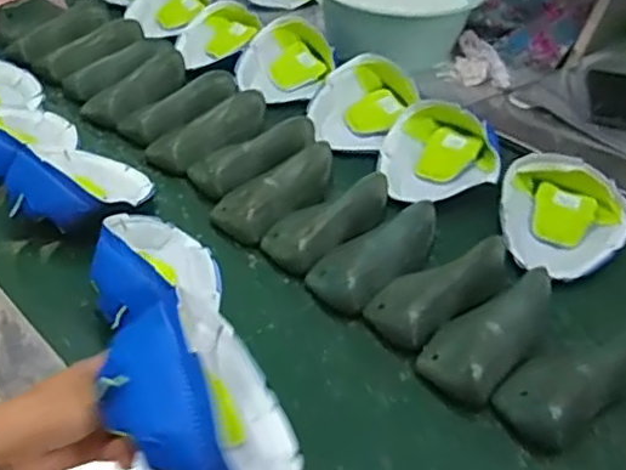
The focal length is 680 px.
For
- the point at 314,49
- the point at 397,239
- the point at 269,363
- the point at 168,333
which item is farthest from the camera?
the point at 314,49

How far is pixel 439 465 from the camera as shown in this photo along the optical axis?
26.88 inches

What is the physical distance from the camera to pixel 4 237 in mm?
881

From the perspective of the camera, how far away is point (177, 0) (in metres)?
1.400

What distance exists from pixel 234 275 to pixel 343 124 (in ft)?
1.219

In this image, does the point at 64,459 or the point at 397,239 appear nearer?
the point at 64,459

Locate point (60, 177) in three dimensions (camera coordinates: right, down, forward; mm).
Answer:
(-316, -71, 819)

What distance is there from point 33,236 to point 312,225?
36.9 centimetres

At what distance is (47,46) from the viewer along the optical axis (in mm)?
1254

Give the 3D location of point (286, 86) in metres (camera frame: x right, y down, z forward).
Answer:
(-0.050, -0.263, 1.230)

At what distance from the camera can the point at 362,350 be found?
0.790m

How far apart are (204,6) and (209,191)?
0.602 metres

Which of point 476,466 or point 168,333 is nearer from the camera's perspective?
point 168,333

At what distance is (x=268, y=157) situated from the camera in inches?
38.88

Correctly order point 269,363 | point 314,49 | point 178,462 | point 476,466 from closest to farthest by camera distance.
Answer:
point 178,462 < point 476,466 < point 269,363 < point 314,49

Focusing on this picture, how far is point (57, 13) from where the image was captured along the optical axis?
127.3cm

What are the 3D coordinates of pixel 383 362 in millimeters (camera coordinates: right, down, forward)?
(79, 146, 779)

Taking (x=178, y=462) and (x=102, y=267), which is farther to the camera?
(x=102, y=267)

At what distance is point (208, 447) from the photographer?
16.85 inches

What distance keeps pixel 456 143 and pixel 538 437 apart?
50.0cm

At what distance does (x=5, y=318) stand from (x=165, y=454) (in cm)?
37.8

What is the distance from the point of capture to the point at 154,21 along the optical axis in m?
1.356

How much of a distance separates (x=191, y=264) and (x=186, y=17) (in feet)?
2.391
